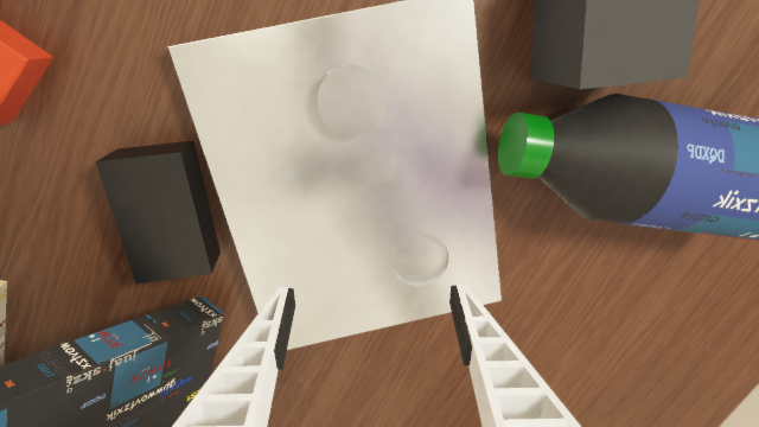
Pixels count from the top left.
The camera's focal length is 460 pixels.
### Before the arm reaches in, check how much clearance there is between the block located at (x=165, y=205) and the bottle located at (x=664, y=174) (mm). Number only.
150

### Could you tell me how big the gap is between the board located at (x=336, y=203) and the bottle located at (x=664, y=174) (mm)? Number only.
6

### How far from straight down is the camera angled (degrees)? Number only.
23

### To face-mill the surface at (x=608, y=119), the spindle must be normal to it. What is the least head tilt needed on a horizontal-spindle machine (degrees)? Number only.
29

